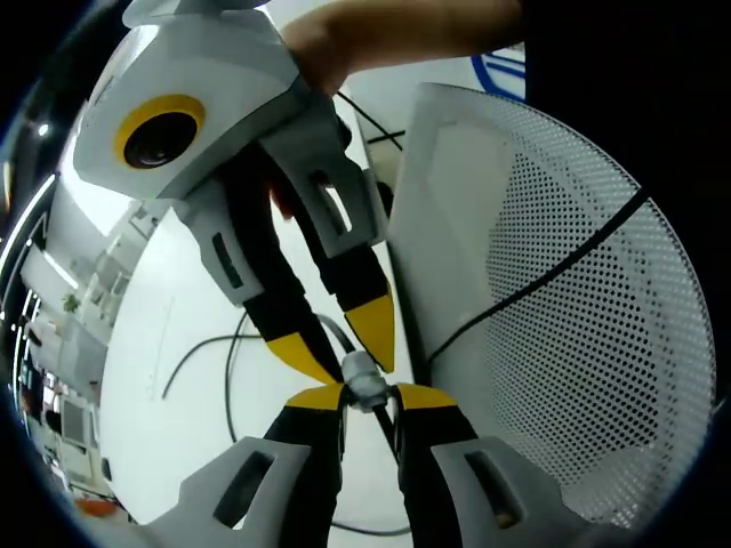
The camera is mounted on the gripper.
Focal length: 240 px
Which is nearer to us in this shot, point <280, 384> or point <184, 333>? point <280, 384>
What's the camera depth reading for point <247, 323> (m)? 0.361 m
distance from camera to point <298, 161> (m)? 0.079 m
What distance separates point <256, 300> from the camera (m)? 0.101 m
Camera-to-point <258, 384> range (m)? 0.295 m
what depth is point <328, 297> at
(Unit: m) 0.343 m
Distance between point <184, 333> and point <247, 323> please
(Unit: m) 0.201 m
